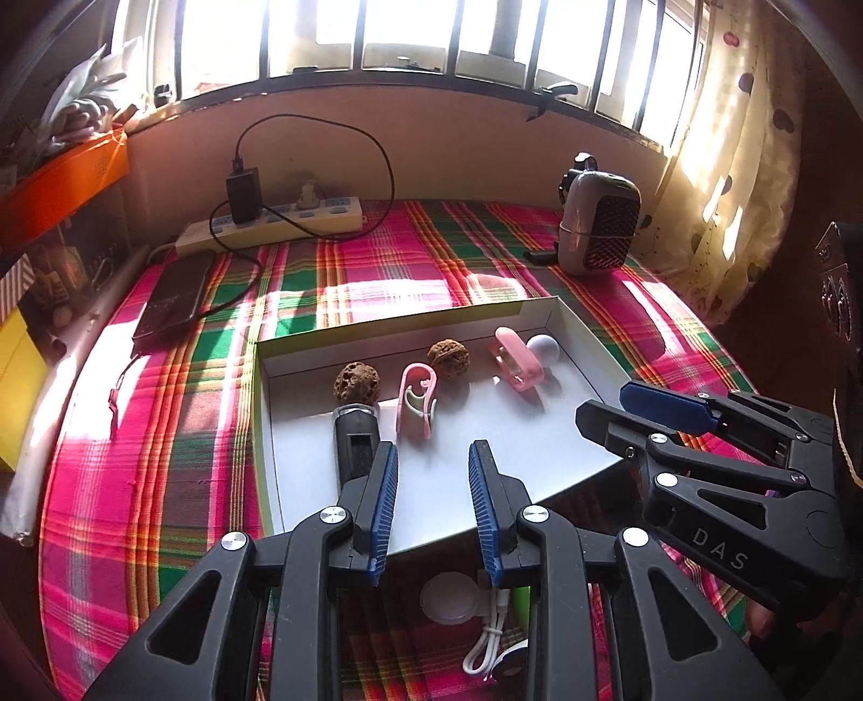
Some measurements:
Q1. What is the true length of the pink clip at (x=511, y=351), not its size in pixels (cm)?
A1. 4.6

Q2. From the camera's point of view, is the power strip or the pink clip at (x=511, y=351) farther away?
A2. power strip

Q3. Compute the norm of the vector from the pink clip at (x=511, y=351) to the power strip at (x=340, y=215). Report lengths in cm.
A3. 28.2

